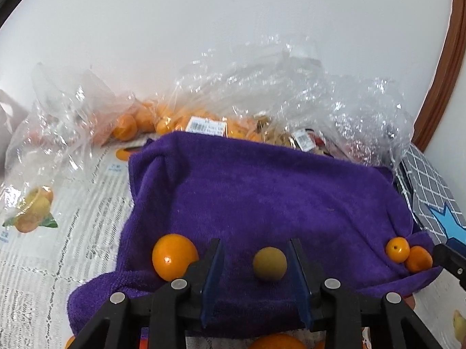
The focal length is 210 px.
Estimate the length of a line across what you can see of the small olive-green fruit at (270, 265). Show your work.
Actual size ≈ 2.7 cm
Endpoints: (270, 246), (270, 281)
Apparent size = 281 − 246 = 35 px
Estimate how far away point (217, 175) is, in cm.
24.8
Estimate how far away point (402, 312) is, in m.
0.05
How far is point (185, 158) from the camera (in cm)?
23.9
